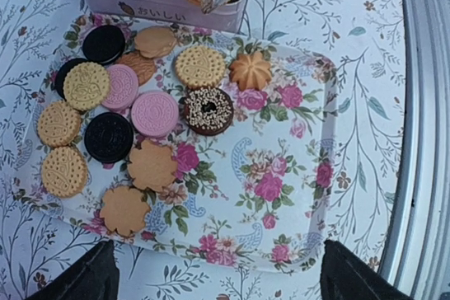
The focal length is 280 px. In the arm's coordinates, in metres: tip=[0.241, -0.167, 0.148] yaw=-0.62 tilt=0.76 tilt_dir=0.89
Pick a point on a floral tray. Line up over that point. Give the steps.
Floral tray: at (246, 203)
Going straight down, the gripper lands at: (210, 228)
Gap right in the picture ≈ 0.032 m
Gap up in the picture ≈ 0.023 m
Picture right, in the arm's axes = (cos(yaw), sin(yaw)) = (cos(-0.62), sin(-0.62)) = (0.814, -0.581)
Picture up, in the arm's axes = (-sin(yaw), cos(yaw)) = (0.581, 0.814)
Move = gap right × picture right + gap up × picture up = 0.032 × (0.814, -0.581) + 0.023 × (0.581, 0.814) = (0.039, 0.000) m
Goal = tip + move = (0.241, -0.167) + (0.039, 0.000) = (0.280, -0.167) m
Length of the move = √(0.039² + 0.000²) = 0.039 m
Already lined up (within 0.02 m)? 0.039 ≥ 0.02, so no
